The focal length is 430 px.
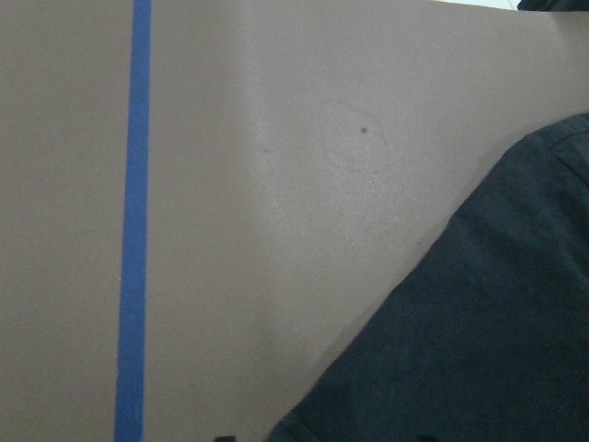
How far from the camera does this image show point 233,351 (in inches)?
6.94

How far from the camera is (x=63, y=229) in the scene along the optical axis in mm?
184

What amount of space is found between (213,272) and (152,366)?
0.045 m

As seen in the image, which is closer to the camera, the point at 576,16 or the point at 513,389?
the point at 513,389

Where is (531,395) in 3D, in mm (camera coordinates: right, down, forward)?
(107, 78, 193)

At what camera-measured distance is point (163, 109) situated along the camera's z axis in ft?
0.723

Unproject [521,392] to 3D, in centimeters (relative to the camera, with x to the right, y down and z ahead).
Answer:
(10.2, 7.6, 19.3)

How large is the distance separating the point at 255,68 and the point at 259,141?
0.050 m

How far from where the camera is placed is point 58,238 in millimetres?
181

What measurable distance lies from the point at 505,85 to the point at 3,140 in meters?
0.292

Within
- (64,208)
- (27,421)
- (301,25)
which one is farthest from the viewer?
(301,25)

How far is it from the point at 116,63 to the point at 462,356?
22.6 centimetres

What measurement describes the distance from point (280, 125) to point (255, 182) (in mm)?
39

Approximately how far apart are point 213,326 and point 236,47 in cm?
16.1

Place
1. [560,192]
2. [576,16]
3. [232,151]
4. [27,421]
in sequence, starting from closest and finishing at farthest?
[27,421] < [232,151] < [560,192] < [576,16]

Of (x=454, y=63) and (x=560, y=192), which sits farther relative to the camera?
(x=454, y=63)

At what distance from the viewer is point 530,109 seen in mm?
279

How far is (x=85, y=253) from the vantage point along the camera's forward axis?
0.181 m

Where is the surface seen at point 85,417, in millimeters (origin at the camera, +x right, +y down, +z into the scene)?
(-77, 71, 156)

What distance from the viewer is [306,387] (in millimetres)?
176

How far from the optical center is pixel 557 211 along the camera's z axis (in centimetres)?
23.7

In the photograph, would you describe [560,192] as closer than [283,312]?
No

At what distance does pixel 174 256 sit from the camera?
18.8cm
